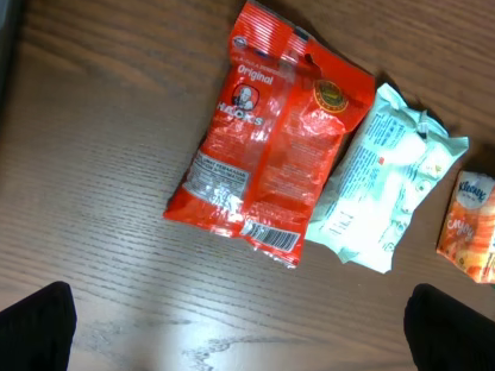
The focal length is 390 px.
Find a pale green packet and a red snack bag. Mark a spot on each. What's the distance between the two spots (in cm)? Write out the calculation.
Pale green packet: at (399, 159), depth ~ 28.4 cm
Red snack bag: at (296, 98), depth ~ 26.0 cm
Offset across the image ~ 8.9 cm
Depth offset = 28.4 - 26.0 = 2.4 cm
Distance = sqrt(offset across the image**2 + depth offset**2) = sqrt(8.9**2 + 2.4**2) = 9.2 cm
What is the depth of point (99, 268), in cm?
31.3
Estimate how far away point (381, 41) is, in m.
0.289
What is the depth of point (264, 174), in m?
0.272
